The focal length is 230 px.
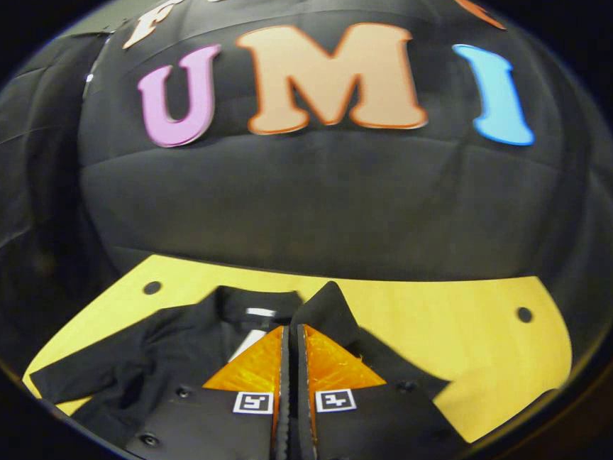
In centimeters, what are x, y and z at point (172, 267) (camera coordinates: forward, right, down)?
(51.9, -34.1, 10.2)

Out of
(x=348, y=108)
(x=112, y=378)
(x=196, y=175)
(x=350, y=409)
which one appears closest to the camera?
(x=350, y=409)

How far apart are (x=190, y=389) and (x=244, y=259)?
0.568 meters

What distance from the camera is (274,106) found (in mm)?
426

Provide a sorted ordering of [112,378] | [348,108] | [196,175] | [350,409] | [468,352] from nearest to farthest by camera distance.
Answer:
[350,409] → [112,378] → [468,352] → [348,108] → [196,175]

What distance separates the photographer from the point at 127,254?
680 millimetres

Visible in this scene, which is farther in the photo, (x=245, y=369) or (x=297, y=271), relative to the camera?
(x=297, y=271)

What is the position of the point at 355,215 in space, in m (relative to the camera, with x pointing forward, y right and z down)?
(0.499, 0.106, -0.038)

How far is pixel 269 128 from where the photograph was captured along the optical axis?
1.475 feet

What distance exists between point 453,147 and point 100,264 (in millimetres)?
1299

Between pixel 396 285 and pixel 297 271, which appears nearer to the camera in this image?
pixel 396 285

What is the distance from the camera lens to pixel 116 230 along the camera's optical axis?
62.5cm

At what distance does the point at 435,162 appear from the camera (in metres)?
0.415

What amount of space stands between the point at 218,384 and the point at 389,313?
364 mm

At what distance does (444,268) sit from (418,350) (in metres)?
0.298

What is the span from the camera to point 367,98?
389mm

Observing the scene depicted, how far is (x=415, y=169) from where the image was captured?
1.415 ft

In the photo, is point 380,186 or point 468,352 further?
point 380,186

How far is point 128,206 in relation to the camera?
56.8 cm

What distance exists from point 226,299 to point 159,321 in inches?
4.96

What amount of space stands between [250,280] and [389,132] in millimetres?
443

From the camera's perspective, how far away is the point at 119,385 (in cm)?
16.3

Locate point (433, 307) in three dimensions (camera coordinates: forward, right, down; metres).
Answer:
(0.365, 0.240, 0.155)
